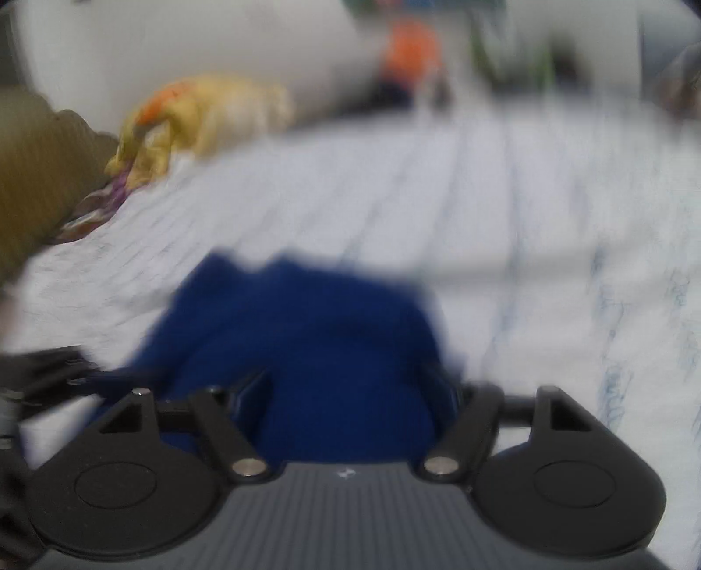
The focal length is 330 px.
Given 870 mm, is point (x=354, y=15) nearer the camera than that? No
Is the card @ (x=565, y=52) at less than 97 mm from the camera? Not found
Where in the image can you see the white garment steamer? No white garment steamer in view
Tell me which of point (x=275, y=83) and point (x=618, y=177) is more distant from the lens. Point (x=275, y=83)
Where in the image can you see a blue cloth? (x=306, y=350)
